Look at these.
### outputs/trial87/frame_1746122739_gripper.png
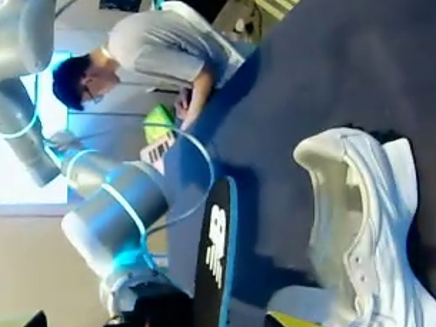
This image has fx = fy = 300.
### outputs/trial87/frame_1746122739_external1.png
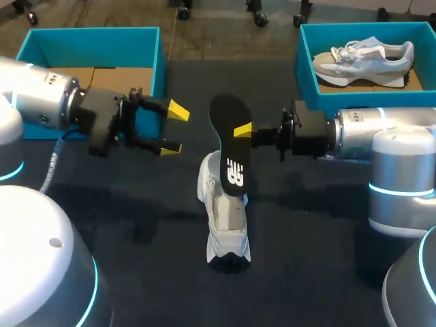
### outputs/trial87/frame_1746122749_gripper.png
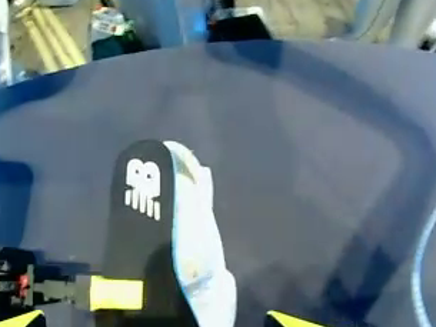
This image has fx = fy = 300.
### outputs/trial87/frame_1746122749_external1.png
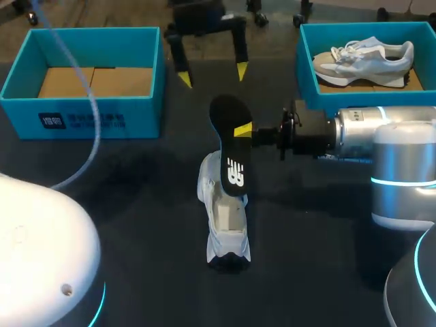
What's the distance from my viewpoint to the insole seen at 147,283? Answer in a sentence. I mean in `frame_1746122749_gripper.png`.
The insole seen at 147,283 sits about 8.5 inches away.
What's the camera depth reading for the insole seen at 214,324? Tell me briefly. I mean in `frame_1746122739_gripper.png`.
Depth: 7.1 inches.
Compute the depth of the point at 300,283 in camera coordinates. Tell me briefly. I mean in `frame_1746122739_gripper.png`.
16.4 inches or so.
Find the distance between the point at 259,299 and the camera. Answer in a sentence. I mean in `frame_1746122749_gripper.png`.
I'd say 16.1 inches.
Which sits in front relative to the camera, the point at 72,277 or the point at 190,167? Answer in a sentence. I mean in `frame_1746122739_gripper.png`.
The point at 190,167 is nearer the lens.
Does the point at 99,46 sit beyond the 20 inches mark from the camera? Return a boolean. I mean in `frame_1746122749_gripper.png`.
True
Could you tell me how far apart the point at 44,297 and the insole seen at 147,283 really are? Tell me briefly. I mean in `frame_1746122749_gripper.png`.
Roughly 3.3 inches in a straight line.
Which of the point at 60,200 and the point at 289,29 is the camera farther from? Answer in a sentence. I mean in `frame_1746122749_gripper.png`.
The point at 289,29 is further.
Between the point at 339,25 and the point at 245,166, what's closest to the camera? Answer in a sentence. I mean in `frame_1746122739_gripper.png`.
The closer one is the point at 339,25.
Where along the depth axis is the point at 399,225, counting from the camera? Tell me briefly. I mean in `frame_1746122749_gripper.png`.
17.7 inches or so.
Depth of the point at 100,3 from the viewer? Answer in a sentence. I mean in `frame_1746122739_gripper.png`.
It's 89.4 inches away.
